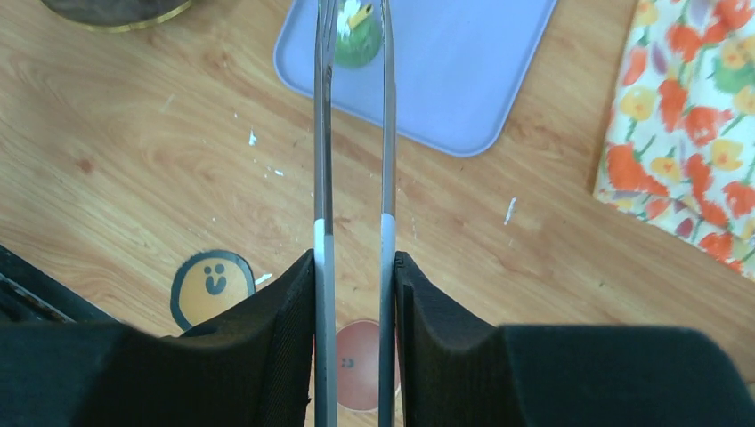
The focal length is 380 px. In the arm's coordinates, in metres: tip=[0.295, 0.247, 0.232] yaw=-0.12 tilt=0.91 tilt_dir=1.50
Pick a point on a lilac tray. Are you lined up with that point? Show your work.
Lilac tray: pixel (465, 44)
Spot straight below the gripper: (381, 241)
Error right in the picture ≈ 0.077 m
Error up in the picture ≈ 0.182 m
Picture right, in the arm's axes = (cos(yaw), sin(yaw)) = (cos(-0.12), sin(-0.12)) = (0.993, -0.120)
Picture up, in the arm's axes = (-sin(yaw), cos(yaw)) = (0.120, 0.993)
Move = error right × picture right + error up × picture up = 0.077 × (0.993, -0.120) + 0.182 × (0.120, 0.993) = (0.098, 0.171) m
New position = tip + move = (0.295, 0.247) + (0.098, 0.171) = (0.393, 0.418) m
Length of the move = √(0.098² + 0.171²) = 0.197 m
Lined up (within 0.02 m)? 0.197 ≥ 0.02, so no
